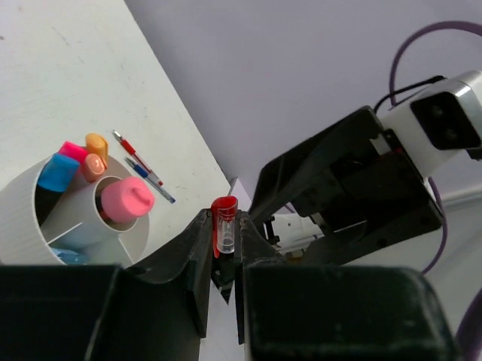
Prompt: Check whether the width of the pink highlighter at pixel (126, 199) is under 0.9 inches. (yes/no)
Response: no

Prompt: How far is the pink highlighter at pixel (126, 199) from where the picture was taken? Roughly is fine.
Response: approx. 11 inches

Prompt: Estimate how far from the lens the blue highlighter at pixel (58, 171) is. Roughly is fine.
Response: approx. 11 inches

